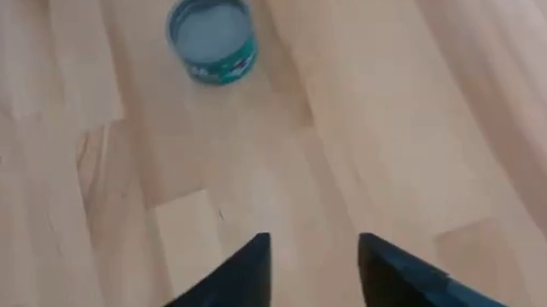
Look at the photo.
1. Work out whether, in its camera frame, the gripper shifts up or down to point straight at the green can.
up
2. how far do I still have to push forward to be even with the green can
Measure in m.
0.183 m
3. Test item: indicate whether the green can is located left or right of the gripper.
left
